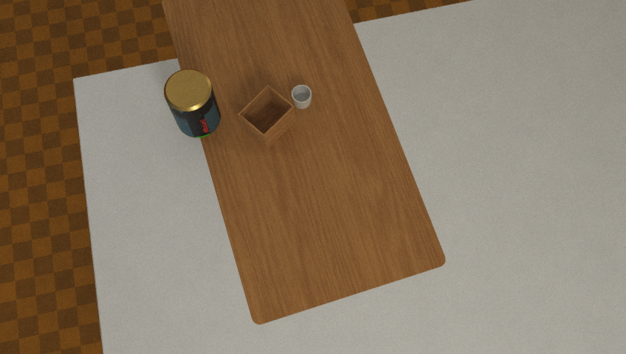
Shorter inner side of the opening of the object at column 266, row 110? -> 2.1 inches
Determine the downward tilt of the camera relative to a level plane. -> 70 deg
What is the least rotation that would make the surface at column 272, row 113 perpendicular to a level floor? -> 90 deg
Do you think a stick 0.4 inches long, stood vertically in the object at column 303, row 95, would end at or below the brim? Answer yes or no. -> yes
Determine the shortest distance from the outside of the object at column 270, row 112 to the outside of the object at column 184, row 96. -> 1.5 inches
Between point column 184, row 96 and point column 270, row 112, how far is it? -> 6.5 inches
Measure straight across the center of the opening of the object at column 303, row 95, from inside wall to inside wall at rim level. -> 1.2 inches
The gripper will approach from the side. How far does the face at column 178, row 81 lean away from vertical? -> 90 deg
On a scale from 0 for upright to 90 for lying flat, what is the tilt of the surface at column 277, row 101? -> 1 deg
